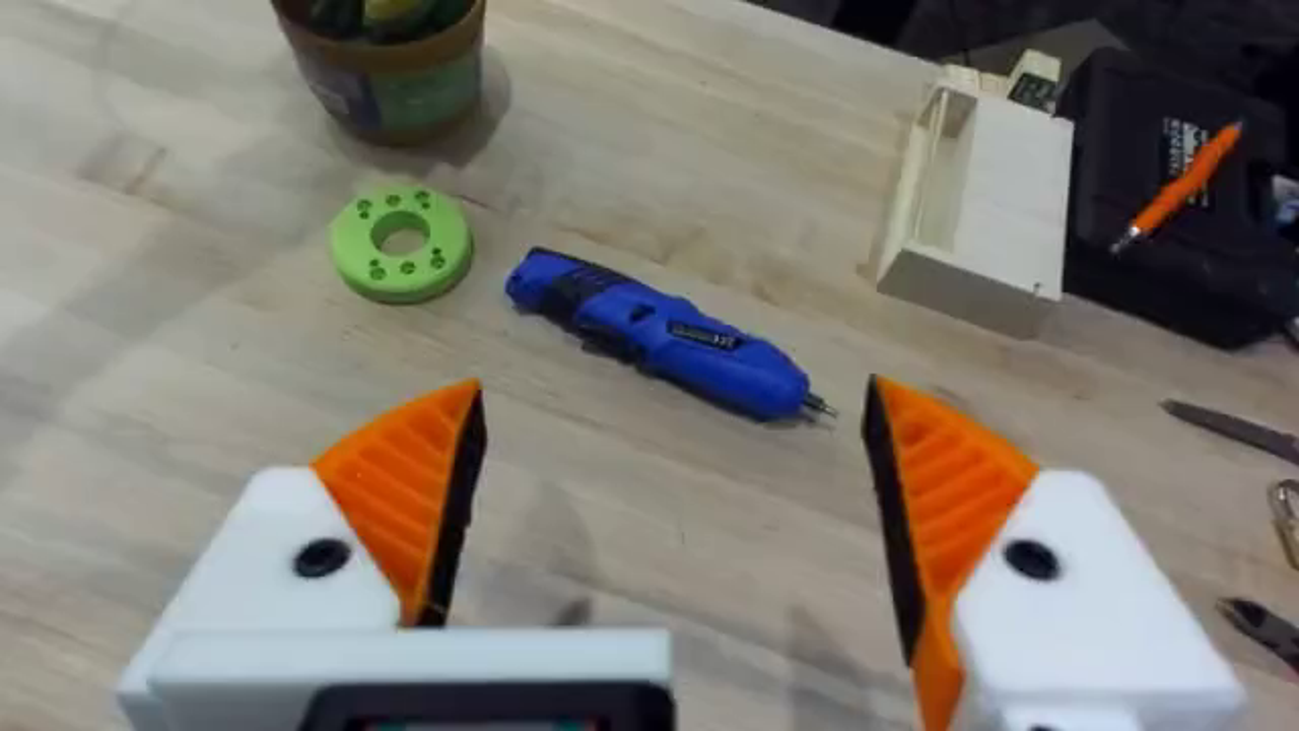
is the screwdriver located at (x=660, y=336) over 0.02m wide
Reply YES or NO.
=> YES.
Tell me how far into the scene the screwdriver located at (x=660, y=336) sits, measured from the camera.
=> I'd say 46.0cm.
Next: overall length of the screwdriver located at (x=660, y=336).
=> About 22.5cm.
